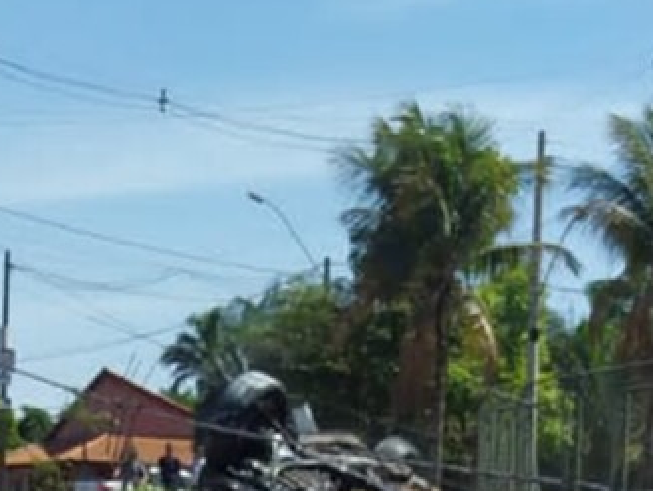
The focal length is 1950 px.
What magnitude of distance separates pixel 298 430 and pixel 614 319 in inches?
1155

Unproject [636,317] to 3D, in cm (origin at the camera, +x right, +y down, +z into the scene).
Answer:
(668, 154, 4189)

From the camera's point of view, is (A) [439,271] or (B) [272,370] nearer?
(A) [439,271]

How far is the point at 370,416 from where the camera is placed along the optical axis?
171ft

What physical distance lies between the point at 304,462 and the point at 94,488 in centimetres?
3727

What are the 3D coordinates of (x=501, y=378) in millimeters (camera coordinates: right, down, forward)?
(5130, 3905, 57010)

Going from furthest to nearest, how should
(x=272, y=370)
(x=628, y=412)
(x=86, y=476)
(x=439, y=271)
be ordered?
(x=86, y=476)
(x=272, y=370)
(x=439, y=271)
(x=628, y=412)

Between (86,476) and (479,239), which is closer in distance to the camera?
(479,239)

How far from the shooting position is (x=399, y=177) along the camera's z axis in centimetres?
4159

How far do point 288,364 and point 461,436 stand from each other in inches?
263

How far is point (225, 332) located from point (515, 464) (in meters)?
41.8

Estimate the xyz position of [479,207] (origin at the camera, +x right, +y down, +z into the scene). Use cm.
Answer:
(330, -81, 4200)

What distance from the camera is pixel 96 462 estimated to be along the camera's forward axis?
7958 cm

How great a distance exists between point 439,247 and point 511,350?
2056 cm

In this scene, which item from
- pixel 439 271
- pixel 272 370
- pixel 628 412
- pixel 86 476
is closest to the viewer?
pixel 628 412

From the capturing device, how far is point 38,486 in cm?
5495

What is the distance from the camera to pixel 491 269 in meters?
43.1

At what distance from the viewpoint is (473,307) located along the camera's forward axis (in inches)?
1685

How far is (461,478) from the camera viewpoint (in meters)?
37.3

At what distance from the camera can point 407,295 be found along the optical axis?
42.6 metres

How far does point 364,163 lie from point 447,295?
3.38 meters

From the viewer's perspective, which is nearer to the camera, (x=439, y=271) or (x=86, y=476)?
(x=439, y=271)

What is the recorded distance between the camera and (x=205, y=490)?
46.4 feet
